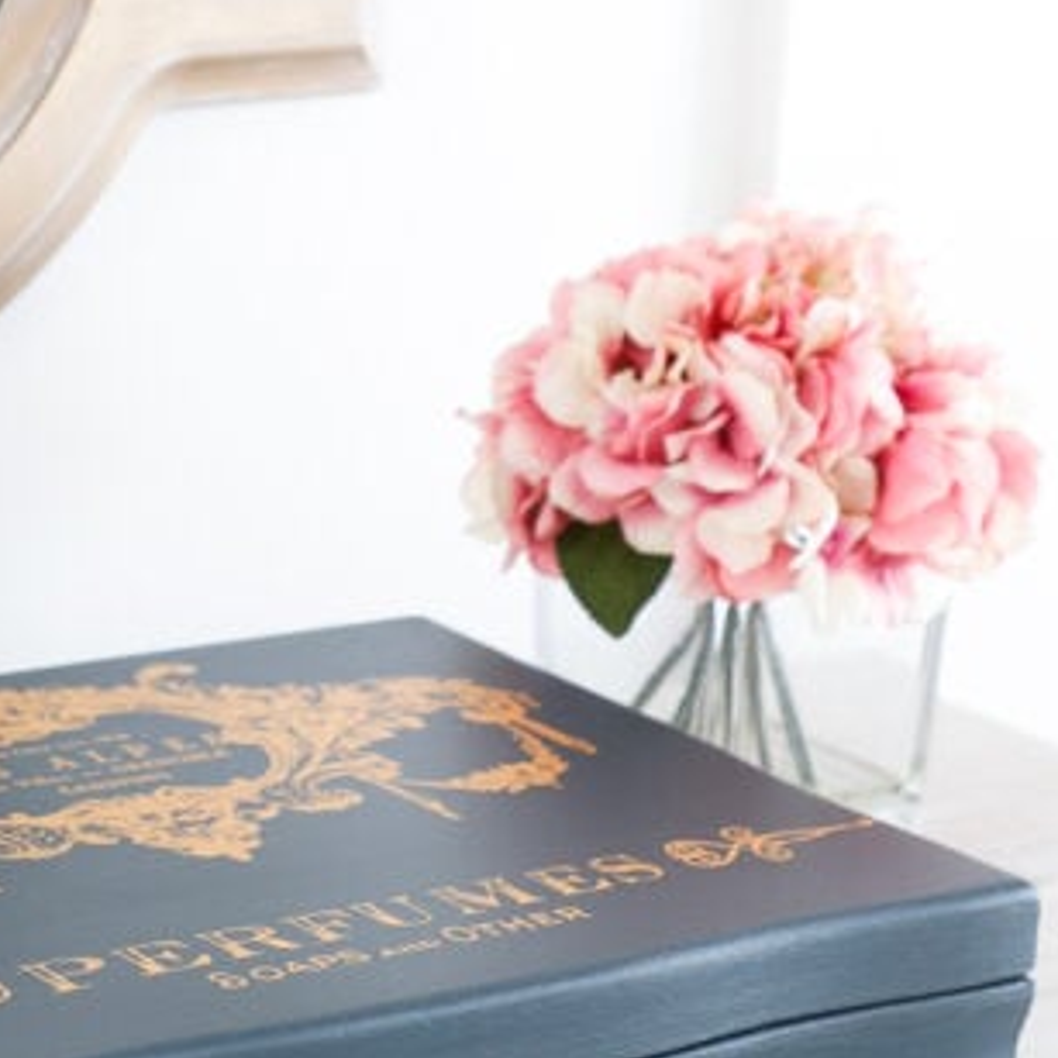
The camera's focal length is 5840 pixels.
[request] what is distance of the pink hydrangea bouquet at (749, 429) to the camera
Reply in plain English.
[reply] The estimated depth of the pink hydrangea bouquet at (749, 429) from the camera is 1510 mm.
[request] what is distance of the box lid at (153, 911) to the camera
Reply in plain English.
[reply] The estimated depth of the box lid at (153, 911) from the camera is 1358 mm.
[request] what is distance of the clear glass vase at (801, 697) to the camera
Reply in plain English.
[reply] The estimated depth of the clear glass vase at (801, 697) from the camera is 1632 mm.
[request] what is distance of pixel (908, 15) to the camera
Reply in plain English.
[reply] The estimated depth of pixel (908, 15) from the camera is 1810 mm.
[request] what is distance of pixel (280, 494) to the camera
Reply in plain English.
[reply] The estimated depth of pixel (280, 494) from the camera is 1711 mm.
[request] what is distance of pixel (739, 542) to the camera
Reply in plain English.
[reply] The estimated depth of pixel (739, 542) from the camera is 1510 mm.
